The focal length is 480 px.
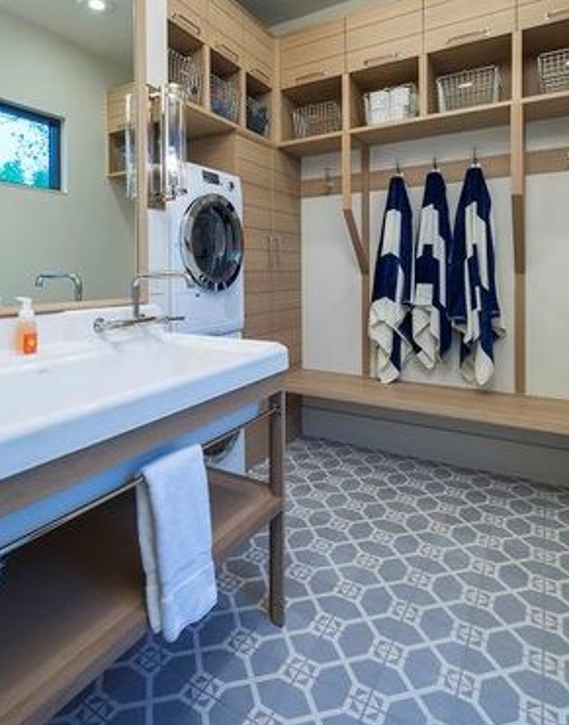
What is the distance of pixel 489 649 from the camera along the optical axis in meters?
1.62

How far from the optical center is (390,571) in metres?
1.98

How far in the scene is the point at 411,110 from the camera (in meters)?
2.64

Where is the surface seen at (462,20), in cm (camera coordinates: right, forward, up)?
(92, 233, 178)

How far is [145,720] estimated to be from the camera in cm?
135

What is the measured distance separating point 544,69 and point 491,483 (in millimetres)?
2209

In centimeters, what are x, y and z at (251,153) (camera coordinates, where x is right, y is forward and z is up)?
(-20, 270, 125)

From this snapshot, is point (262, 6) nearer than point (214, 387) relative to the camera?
No

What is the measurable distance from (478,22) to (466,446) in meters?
2.30

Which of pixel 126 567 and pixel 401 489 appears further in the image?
pixel 401 489

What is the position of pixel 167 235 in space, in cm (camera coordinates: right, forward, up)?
(-51, 201, 56)

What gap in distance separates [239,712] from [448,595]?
0.84 meters

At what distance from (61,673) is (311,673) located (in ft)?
2.61

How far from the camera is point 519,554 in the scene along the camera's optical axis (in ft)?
6.99

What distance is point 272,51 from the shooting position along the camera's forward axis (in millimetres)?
2782

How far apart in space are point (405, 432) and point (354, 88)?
7.05 ft

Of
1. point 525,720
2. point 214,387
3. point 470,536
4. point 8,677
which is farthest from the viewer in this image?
point 470,536

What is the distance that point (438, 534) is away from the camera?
2257 mm

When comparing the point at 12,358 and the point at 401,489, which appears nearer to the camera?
the point at 12,358

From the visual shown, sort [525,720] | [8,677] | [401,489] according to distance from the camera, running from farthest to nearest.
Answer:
[401,489], [525,720], [8,677]

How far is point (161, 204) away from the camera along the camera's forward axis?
193 centimetres

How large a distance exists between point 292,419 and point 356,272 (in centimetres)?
109

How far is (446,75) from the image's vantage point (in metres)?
2.67
